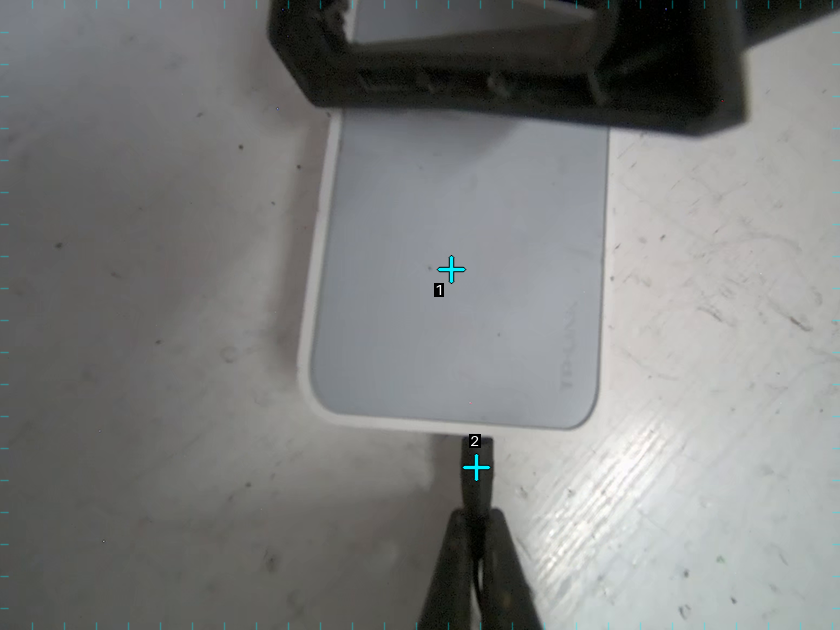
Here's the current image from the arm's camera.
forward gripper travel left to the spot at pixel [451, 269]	0.9 in
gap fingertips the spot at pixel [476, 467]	0.6 in
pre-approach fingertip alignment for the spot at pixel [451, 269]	left: 0.2 in, up: 2.3 in
